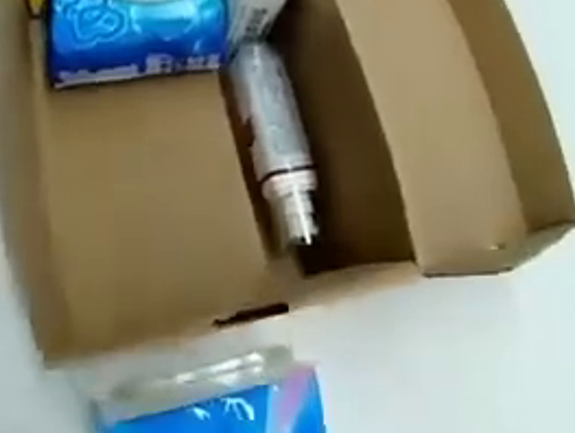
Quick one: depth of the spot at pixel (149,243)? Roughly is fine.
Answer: about 24 centimetres
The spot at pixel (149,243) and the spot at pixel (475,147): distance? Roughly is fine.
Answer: about 19 centimetres
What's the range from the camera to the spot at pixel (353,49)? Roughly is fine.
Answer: about 20 centimetres
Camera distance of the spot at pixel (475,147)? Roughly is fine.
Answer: about 26 centimetres
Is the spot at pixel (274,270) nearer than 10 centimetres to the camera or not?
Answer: no
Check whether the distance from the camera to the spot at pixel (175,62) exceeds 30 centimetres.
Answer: no
